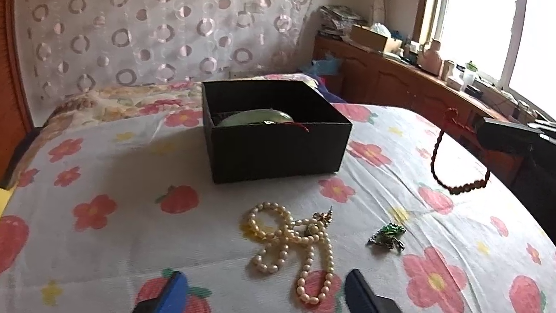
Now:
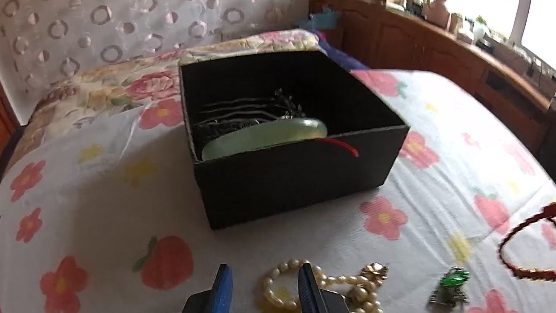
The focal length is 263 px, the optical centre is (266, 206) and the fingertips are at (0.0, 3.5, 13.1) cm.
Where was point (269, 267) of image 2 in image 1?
[251, 207]
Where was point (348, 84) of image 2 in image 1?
[317, 104]
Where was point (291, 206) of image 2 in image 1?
[270, 174]
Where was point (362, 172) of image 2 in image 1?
[318, 155]
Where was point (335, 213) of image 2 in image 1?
[300, 183]
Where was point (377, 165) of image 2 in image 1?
[330, 152]
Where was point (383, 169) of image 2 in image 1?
[335, 156]
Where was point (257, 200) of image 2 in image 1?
[247, 163]
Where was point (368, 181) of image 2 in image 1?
[325, 165]
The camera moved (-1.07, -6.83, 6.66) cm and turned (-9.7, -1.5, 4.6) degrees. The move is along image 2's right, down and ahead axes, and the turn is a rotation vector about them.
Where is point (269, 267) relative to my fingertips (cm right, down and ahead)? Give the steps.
In image 1: (251, 207)
Lens distortion: small
Without the rotation = (251, 207) rotated by (9.7, 1.5, -4.6) degrees = (256, 163)
Parallax in y = 163 - 267 = -104 px
Pixels from centre = 163 - 206 = -43 px
Depth = (focal length × move down - pixels from centre × move ahead) / parallax = (263 × (-6.83) - (-43) × 6.66) / (-104) = (-1796.29 - (-286.38)) / (-104) = -1509.91 / (-104) = 14.5 cm
Right of the camera ≈ 0.1 cm
Down from the camera ≈ 3.5 cm
From the fingertips = (right, down, depth) - fingertips = (0.1, 3.5, 14.5) - (0.0, 3.5, 13.1) = (0.1, 0.0, 1.4) cm
Between the fingers? maybe
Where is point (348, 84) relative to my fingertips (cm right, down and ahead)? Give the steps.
In image 1: (317, 104)
Lens distortion: noticeable, but triangulation still works here
Without the rotation = (317, 104) rotated by (9.7, 1.5, -4.6) degrees = (318, 43)
Parallax in y = 43 - 84 = -41 px
Pixels from centre = 43 - 206 = -163 px
Depth = (focal length × move down - pixels from centre × move ahead) / parallax = (263 × (-6.83) - (-163) × 6.66) / (-41) = (-1796.29 - (-1085.58)) / (-41) = -710.71 / (-41) = 17.3 cm
Right of the camera ≈ 6.1 cm
Down from the camera ≈ -9.0 cm
From the fingertips = (right, down, depth) - fingertips = (6.1, -9.0, 17.3) - (0.0, 3.5, 13.1) = (6.1, -12.5, 4.2) cm
Between the fingers? no
